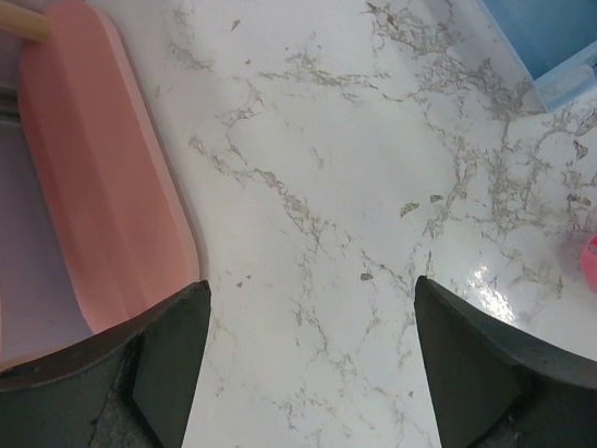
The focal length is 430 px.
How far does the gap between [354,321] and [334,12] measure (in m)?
0.242

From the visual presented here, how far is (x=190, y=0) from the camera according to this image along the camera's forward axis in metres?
0.413

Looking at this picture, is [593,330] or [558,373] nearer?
[558,373]

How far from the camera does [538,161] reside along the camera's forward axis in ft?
0.867

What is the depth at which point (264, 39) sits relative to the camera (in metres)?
0.370

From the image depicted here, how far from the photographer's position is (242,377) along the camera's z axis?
397mm

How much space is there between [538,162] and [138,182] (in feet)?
1.119

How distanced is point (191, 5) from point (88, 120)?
158 millimetres

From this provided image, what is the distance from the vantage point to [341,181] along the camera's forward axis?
0.337 m

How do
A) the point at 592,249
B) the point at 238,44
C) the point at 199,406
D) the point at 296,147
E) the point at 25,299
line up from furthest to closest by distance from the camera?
the point at 25,299, the point at 199,406, the point at 238,44, the point at 296,147, the point at 592,249

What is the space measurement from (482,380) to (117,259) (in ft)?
1.362

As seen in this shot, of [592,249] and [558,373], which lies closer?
[558,373]

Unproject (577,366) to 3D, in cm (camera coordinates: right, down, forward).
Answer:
(4.9, 2.5, 7.2)

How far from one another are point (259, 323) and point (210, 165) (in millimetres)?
154

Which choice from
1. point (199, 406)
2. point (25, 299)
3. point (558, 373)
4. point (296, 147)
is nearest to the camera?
point (558, 373)

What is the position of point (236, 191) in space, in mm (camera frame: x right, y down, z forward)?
(-56, -29, 392)

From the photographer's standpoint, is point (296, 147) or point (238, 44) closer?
point (296, 147)

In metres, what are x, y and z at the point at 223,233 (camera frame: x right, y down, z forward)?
(-0.069, 0.009, 0.402)

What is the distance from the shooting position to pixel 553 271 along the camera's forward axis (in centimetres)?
26.1

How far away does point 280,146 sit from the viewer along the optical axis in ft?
1.199

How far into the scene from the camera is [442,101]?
294mm

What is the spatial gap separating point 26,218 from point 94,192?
0.491ft

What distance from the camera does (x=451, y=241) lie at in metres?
0.294
